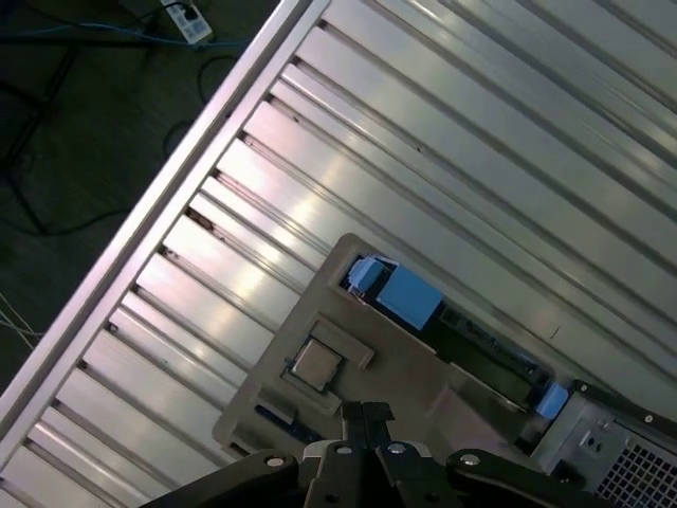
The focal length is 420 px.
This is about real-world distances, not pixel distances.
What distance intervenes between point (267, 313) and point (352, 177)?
13.8 cm

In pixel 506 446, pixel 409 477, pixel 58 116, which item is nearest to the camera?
pixel 409 477

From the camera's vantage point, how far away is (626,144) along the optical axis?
36.4 centimetres

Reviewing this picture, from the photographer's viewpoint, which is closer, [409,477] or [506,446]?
[409,477]

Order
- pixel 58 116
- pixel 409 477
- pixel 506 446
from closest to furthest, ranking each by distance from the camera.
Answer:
pixel 409 477 → pixel 506 446 → pixel 58 116

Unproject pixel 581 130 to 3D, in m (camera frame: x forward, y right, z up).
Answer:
(0.363, 0.214, 0.113)

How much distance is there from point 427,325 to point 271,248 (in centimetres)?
19.0

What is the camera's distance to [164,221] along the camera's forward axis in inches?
14.10

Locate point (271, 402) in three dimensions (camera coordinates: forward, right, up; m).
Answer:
(0.330, -0.052, -0.112)

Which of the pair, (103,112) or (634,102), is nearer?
(634,102)

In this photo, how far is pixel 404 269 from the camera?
0.201 meters

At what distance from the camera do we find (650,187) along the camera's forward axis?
1.190 ft

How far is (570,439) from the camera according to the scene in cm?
34.0

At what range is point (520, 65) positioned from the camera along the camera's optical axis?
1.195ft

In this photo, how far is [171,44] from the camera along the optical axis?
3.924 feet

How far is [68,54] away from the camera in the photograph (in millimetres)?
1160

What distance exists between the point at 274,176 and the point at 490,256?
0.198 meters

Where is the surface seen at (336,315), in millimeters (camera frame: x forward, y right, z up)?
(349, 0, -46)

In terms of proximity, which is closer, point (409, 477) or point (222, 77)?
point (409, 477)

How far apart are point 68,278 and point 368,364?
1166mm

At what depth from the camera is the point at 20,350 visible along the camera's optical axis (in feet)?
3.931

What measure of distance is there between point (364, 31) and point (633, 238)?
0.297m

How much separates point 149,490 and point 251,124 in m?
0.325
